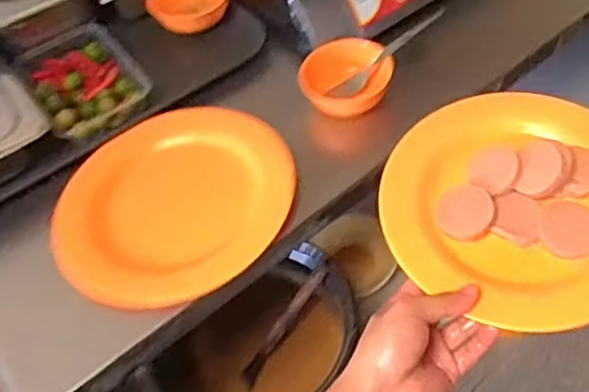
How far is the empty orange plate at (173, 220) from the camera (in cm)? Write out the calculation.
Endpoints: (52, 211), (291, 211)
True size ≈ 25.8 cm
Size in pixels = 291 − 52 = 239 px
Focal length ≈ 670 px
Depth = focal length × true size / size in pixels = 670 × 25.8 / 239 = 72.3 cm
